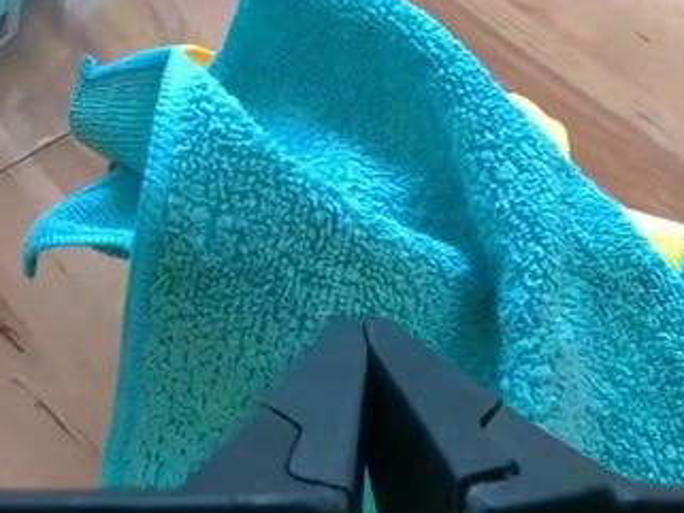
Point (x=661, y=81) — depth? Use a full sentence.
The z-distance from the camera to point (x=661, y=81) is 10.1 inches.
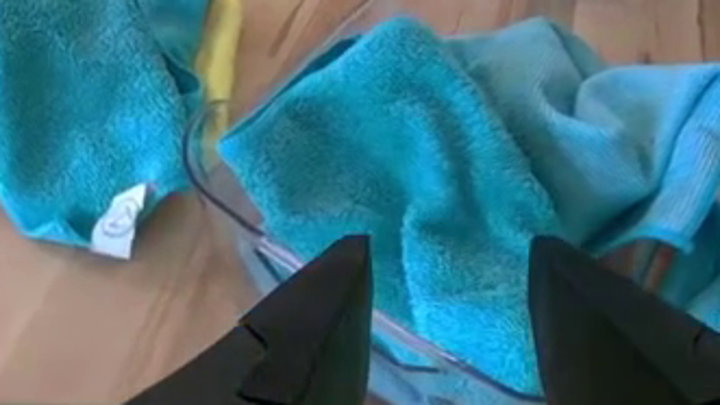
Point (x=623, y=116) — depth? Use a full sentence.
The z-distance from the camera to point (x=623, y=116) is 12.1 inches.
